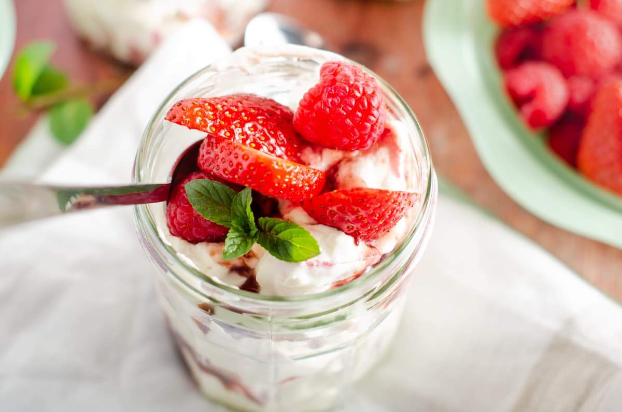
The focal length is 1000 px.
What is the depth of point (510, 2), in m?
0.39
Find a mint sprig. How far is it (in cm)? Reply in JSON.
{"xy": [245, 223], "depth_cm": 25.6}
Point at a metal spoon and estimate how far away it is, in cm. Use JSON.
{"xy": [280, 31], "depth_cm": 38.1}
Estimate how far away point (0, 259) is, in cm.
33.7
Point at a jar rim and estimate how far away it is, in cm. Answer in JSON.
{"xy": [279, 300], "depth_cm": 25.2}
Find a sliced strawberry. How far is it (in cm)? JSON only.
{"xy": [242, 122], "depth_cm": 26.3}
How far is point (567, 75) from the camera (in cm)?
40.1
